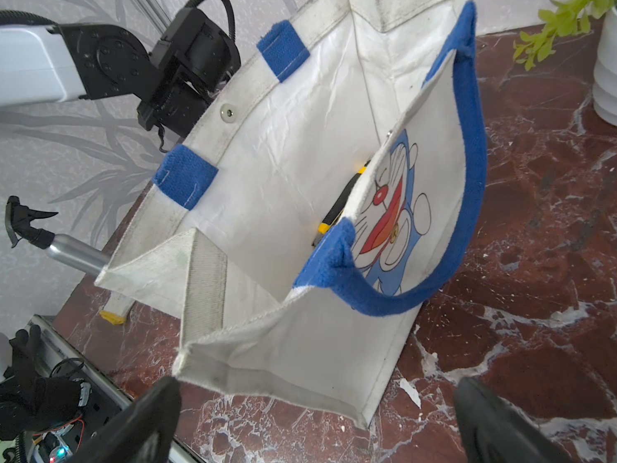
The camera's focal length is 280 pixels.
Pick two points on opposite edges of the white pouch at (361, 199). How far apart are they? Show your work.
Real size: about 25.6 cm
Opposite edges: (207, 111), (462, 257)
Size in the image = sqrt((462 - 207)^2 + (257 - 111)^2) = 294 px
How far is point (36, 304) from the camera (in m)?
0.634
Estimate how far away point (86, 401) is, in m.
0.430
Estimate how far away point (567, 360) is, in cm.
24.7
